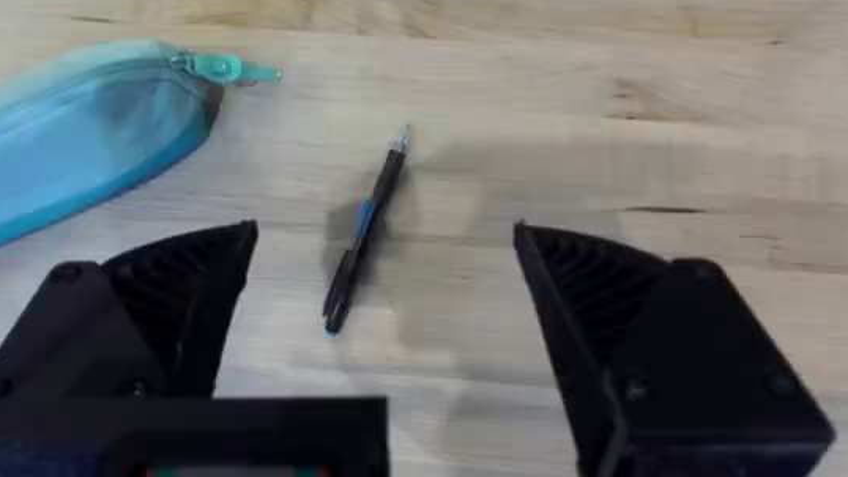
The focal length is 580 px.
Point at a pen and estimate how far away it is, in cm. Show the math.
Location: (371, 210)
Opposite edges: (326, 332), (405, 126)
Size in the image = sqrt((405 - 326)^2 + (332 - 126)^2) = 221 px
Physical size: about 14.6 cm
Depth = focal length * physical size / size in the image = 580 * 14.6 / 221 = 38.3 cm
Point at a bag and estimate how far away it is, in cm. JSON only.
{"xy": [84, 128], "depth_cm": 31.8}
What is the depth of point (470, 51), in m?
0.387
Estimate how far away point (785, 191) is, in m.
0.374
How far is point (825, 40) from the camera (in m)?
0.375
